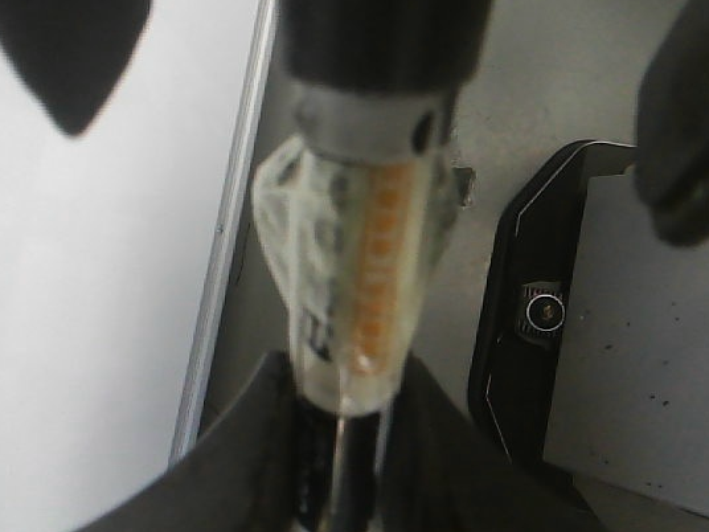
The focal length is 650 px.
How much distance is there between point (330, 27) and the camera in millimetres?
61

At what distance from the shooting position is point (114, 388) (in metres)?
0.362

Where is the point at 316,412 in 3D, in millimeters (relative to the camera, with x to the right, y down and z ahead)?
(-6, 23, 105)

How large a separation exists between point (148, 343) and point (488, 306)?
0.734m

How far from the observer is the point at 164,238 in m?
0.377

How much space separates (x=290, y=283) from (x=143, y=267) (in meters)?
0.297

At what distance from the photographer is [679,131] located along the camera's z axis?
0.073 metres

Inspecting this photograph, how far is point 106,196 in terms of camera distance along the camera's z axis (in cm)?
34.4

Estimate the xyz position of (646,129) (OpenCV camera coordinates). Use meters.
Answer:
(0.036, -0.017, 0.081)

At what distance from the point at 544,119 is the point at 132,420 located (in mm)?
891

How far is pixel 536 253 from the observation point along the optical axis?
0.943 metres

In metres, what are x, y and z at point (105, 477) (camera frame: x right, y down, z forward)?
(-0.139, 0.117, 0.364)

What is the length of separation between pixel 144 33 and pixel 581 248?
662mm

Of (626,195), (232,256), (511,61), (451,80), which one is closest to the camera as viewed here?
(451,80)

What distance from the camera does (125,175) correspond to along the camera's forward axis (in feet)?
1.153

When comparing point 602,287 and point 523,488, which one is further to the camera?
point 602,287

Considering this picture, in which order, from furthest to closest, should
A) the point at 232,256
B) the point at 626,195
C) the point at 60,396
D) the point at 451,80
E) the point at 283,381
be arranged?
the point at 626,195 → the point at 232,256 → the point at 60,396 → the point at 283,381 → the point at 451,80

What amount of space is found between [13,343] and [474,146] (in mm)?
883

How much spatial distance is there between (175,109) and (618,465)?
1.860 ft

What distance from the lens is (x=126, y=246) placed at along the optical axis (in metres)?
0.358

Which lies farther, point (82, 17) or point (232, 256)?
point (232, 256)

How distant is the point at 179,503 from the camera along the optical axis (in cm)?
7.1

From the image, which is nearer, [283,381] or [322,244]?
[322,244]
